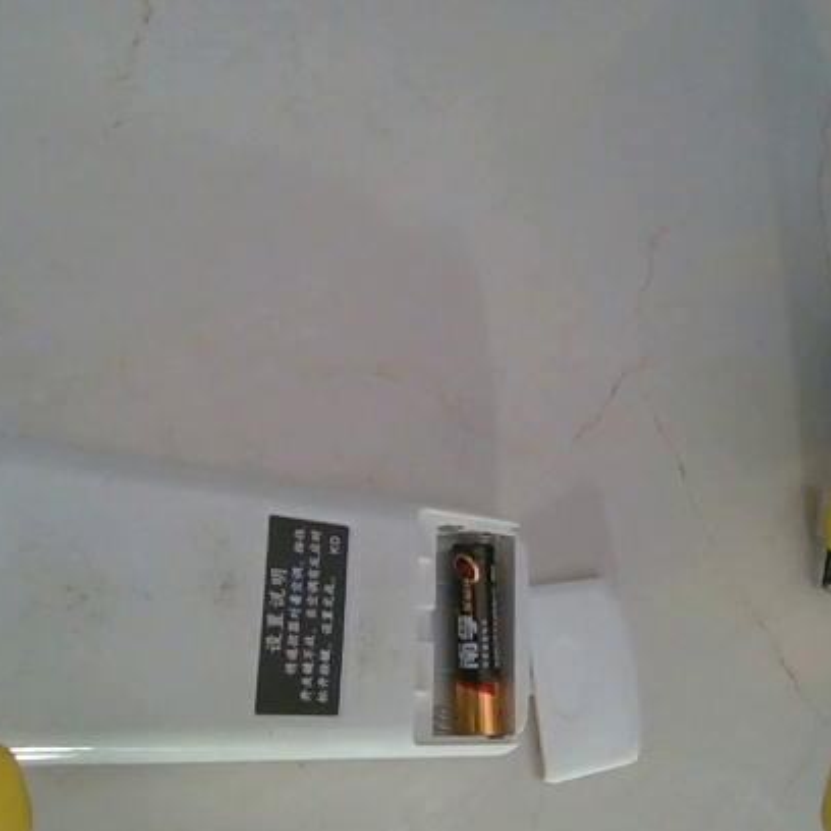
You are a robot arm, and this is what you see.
If this image were shown on a transparent display and viewed from its back, is the battery at (479, 711) to the left or right of the black label at (302, 618)?
=> left
In the camera's view, should the gripper head left or right to get from the black label at (302, 618) to the battery at (479, 711)?
=> right
